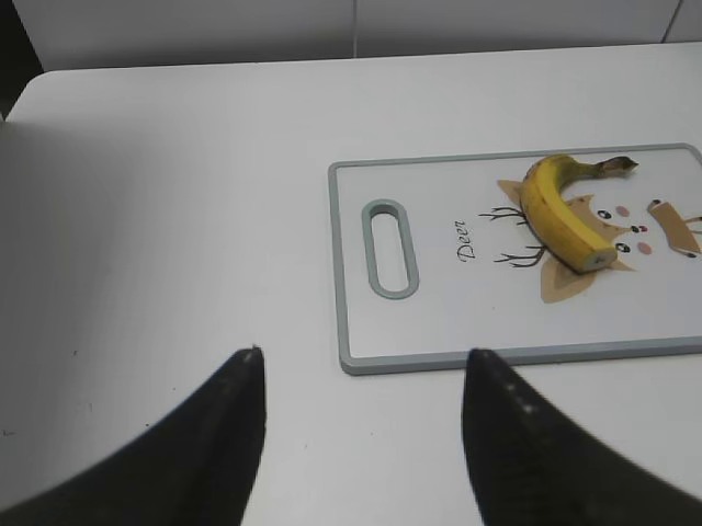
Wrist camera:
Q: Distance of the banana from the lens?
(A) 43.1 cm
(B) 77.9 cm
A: A
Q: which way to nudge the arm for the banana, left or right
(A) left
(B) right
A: B
